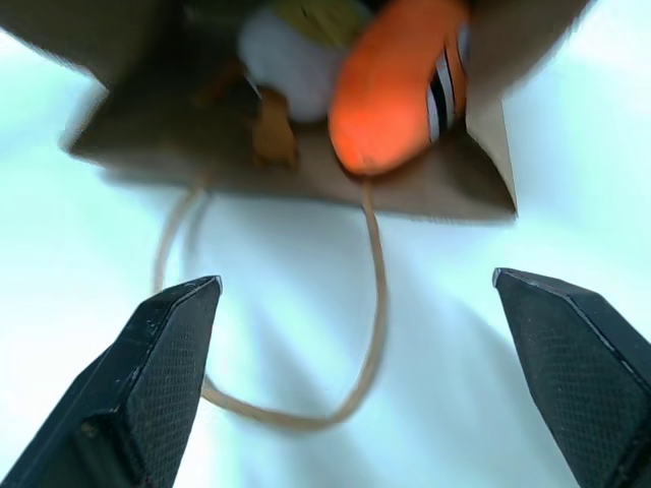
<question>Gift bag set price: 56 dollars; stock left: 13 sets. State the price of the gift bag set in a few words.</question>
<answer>56 dollars</answer>
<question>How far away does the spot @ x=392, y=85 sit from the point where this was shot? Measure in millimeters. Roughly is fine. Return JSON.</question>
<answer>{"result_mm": 159}</answer>
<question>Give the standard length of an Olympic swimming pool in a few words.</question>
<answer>50 metres</answer>
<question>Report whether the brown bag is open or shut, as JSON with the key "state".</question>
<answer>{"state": "open"}</answer>
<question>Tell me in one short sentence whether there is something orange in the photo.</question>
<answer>Yes, there is something orange in the photo.</answer>
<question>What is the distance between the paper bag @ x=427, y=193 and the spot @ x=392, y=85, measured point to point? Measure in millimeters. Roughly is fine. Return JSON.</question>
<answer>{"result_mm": 47}</answer>
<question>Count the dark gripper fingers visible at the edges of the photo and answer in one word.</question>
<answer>Two</answer>
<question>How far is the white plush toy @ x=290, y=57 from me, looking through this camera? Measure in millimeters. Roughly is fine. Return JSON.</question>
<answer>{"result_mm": 174}</answer>
